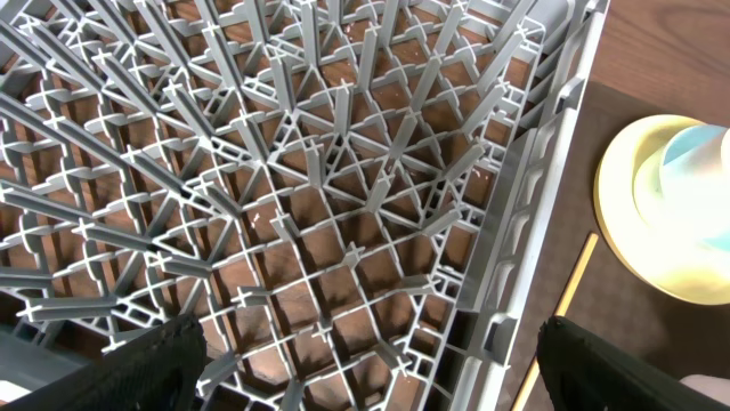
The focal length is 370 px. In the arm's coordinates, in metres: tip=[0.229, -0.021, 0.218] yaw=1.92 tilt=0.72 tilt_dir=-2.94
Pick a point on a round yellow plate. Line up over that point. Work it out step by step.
Round yellow plate: pixel (680, 266)
Going straight down, the gripper lands at: (333, 312)
Gap right in the picture ≈ 0.329 m
Gap up in the picture ≈ 0.042 m
Picture right, in the arm's axes = (cos(yaw), sin(yaw)) = (cos(1.92), sin(1.92)) = (-0.342, 0.940)
Picture up, in the arm's axes = (-sin(yaw), cos(yaw)) = (-0.940, -0.342)
Move = gap right × picture right + gap up × picture up = 0.329 × (-0.342, 0.940) + 0.042 × (-0.940, -0.342) = (-0.152, 0.295) m
New position = tip + move = (0.229, -0.021) + (-0.152, 0.295) = (0.077, 0.274) m
Length of the move = √((-0.152)² + 0.295²) = 0.332 m
Lined up before moving (within 0.02 m)? 0.332 ≥ 0.02, so no
